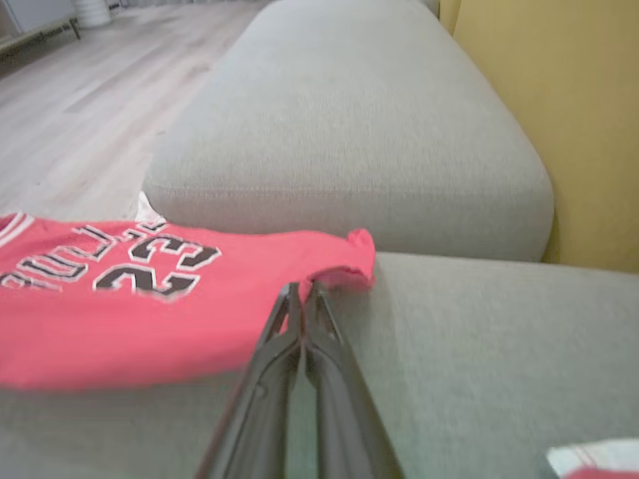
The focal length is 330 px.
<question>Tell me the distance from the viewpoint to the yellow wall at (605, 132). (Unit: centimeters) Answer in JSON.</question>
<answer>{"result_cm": 38.1}</answer>
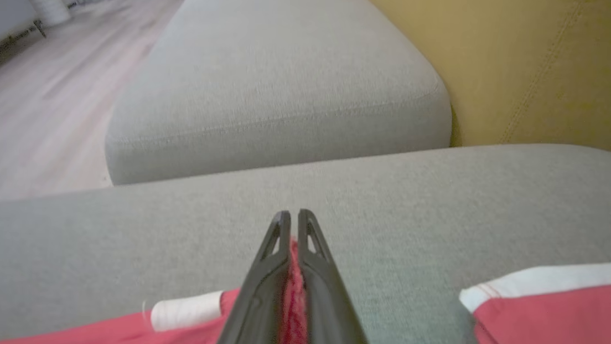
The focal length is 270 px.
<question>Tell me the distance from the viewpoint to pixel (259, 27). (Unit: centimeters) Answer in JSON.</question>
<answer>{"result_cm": 54.0}</answer>
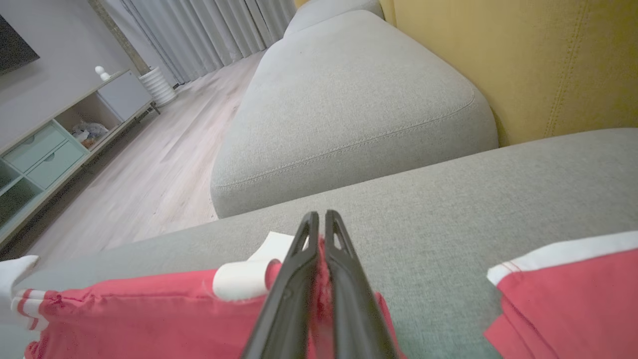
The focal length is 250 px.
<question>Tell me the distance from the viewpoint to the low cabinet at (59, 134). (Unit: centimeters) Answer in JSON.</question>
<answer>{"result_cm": 167.8}</answer>
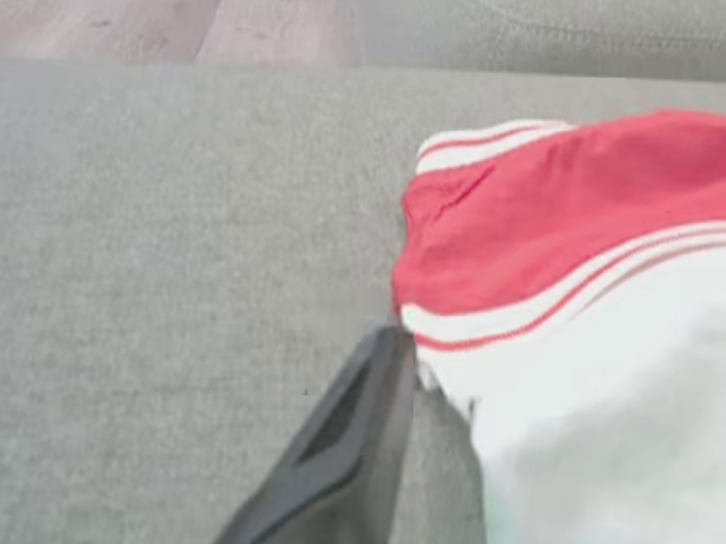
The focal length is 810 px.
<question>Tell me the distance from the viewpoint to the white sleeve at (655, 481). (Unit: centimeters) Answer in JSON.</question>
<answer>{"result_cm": 13.3}</answer>
